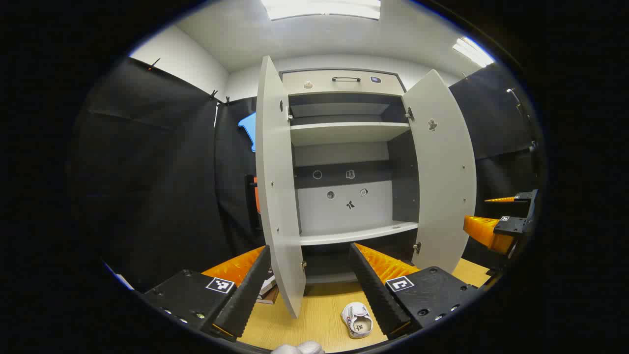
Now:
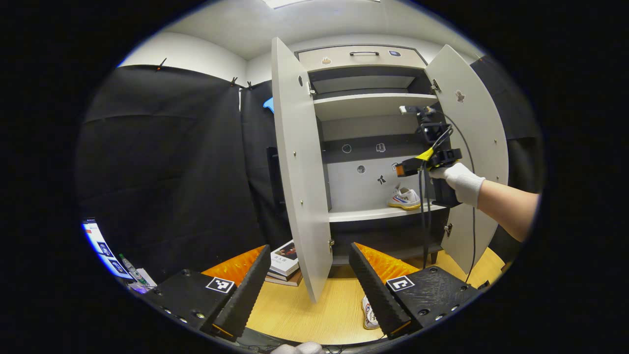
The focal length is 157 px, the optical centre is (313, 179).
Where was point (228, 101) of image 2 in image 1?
[205, 115]
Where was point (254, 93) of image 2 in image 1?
[231, 109]
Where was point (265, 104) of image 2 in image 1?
[240, 122]
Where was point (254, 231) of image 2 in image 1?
[224, 253]
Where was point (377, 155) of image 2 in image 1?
[346, 181]
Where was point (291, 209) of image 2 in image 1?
[270, 238]
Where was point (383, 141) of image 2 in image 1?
[352, 168]
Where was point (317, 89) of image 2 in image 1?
[294, 114]
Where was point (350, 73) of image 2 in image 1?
[328, 99]
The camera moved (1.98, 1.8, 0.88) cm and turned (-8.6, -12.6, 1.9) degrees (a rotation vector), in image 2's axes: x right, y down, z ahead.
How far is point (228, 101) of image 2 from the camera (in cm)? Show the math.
Match in image 1: (205, 115)
Lens distortion: too large to triangulate
Estimated depth ≈ 72.6 cm
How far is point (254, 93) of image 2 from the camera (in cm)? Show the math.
Match in image 1: (231, 109)
Lens distortion: too large to triangulate
Estimated depth ≈ 76.5 cm
